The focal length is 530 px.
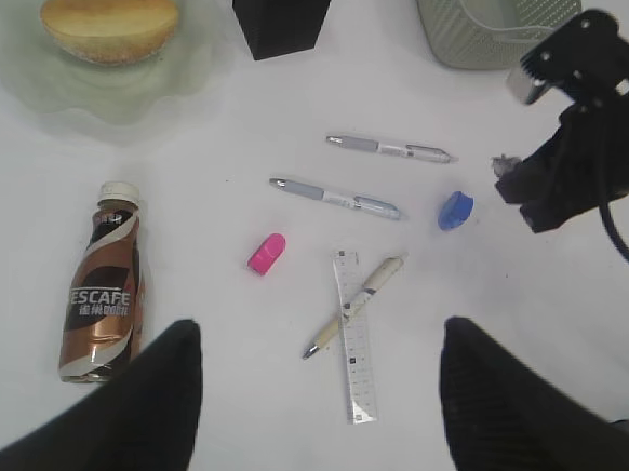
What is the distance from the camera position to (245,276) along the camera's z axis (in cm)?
49.8

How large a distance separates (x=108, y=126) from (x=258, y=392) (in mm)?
285

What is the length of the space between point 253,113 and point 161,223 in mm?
147

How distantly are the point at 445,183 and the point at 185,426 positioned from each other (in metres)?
0.506

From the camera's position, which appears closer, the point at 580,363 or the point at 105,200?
the point at 105,200

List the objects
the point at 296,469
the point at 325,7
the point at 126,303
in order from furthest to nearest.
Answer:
1. the point at 325,7
2. the point at 296,469
3. the point at 126,303

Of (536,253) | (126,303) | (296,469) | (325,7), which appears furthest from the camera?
(536,253)

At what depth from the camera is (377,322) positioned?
0.516 m

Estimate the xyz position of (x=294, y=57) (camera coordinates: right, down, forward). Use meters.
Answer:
(-0.022, -0.193, 0.572)

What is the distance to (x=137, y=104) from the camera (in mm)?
510

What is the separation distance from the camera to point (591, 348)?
0.562m

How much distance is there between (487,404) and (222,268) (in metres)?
0.417

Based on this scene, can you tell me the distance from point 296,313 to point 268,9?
0.929 ft

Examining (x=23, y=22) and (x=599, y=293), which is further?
(x=599, y=293)

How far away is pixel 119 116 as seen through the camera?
496 millimetres

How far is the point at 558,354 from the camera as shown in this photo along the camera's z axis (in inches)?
21.71

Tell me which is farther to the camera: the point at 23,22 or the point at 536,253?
the point at 536,253

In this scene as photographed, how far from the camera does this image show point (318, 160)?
54.6 cm

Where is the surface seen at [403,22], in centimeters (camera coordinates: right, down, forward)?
(10.5, -25.1, 61.8)

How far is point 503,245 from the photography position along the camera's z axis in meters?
0.570

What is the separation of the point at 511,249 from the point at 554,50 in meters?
0.283

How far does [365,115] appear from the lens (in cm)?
57.4

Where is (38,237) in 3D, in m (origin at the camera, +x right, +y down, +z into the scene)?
(-0.240, 0.001, 0.465)
